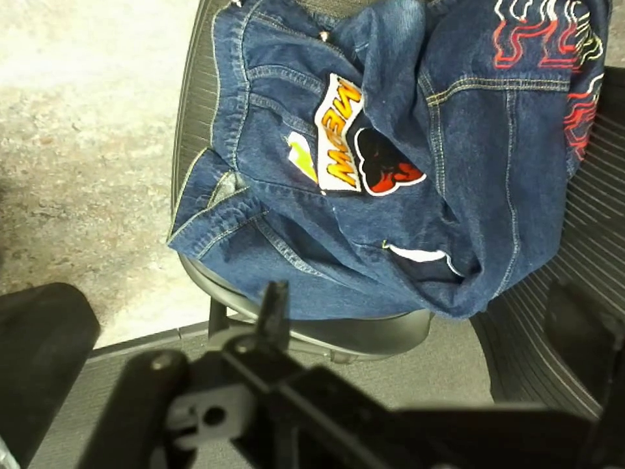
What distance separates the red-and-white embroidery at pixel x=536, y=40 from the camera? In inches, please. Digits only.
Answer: 16.8
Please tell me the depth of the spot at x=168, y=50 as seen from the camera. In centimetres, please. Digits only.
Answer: 101.5
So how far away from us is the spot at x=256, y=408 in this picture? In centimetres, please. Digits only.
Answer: 11.3
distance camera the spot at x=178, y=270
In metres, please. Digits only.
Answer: 1.227
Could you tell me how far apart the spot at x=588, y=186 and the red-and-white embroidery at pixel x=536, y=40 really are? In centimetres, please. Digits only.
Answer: 17.6
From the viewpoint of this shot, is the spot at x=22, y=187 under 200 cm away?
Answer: Yes
